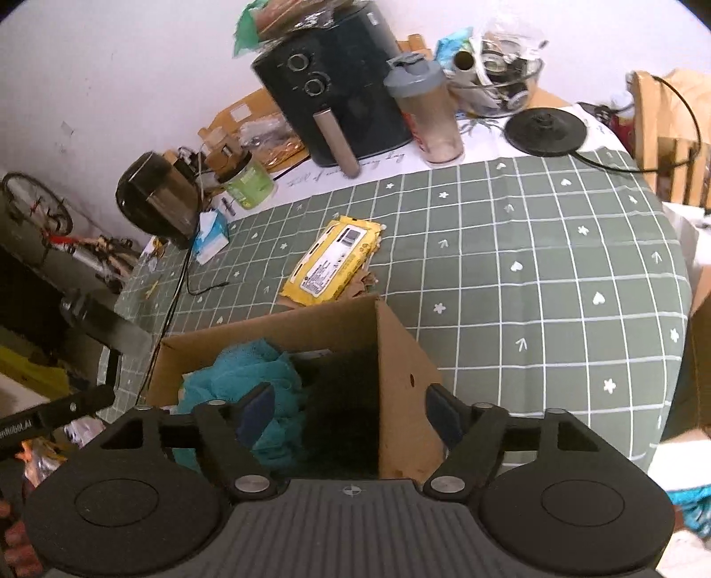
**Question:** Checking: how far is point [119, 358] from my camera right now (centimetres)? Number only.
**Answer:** 71.3

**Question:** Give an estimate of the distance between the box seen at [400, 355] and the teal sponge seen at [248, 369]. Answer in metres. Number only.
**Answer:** 0.113

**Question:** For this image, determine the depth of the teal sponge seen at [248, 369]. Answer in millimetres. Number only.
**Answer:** 241

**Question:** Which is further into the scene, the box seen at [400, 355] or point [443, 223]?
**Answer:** point [443, 223]

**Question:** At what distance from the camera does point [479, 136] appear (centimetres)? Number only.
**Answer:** 50.9

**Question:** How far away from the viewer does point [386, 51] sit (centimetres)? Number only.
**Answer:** 45.2

